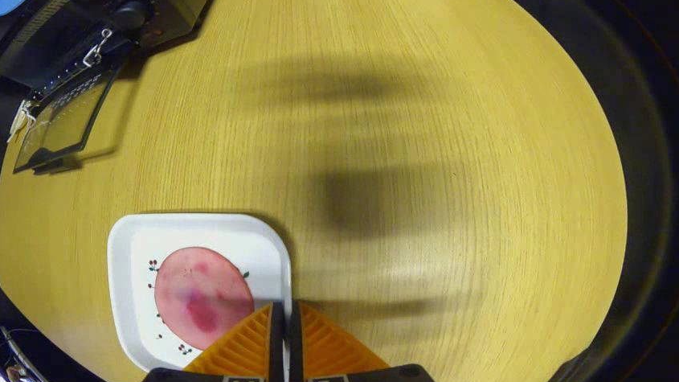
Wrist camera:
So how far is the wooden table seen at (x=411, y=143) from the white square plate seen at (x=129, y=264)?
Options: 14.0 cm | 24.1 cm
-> 24.1 cm
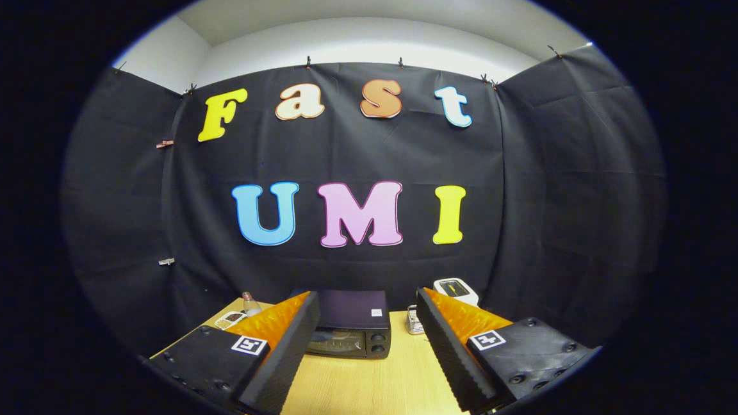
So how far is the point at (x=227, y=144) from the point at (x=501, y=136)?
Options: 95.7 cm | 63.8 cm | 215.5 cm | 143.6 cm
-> 143.6 cm
